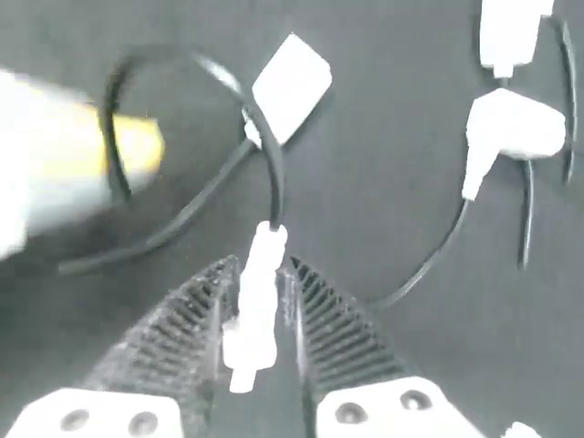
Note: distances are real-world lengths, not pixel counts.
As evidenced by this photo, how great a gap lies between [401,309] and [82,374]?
179mm

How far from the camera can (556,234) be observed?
0.277 meters

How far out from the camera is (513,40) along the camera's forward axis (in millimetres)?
257

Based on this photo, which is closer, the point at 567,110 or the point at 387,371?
the point at 387,371

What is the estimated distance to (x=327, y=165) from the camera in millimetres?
249

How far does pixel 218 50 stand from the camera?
0.241 metres

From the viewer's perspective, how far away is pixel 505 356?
26.1cm

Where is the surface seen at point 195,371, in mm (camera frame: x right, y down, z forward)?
(-19, 32, 85)

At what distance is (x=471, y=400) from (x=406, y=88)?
0.197 meters

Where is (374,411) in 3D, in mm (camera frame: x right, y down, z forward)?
(16, 35, 74)

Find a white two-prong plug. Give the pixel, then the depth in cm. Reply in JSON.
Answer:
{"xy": [255, 309], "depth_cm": 12.0}

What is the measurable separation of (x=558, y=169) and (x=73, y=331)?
315 mm

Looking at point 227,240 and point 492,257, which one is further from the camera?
point 492,257

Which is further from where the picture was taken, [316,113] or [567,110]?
[567,110]

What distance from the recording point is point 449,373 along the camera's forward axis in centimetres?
25.2

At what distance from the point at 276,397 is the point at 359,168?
14.1cm

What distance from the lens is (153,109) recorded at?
23.1cm

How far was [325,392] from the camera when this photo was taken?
0.082 meters
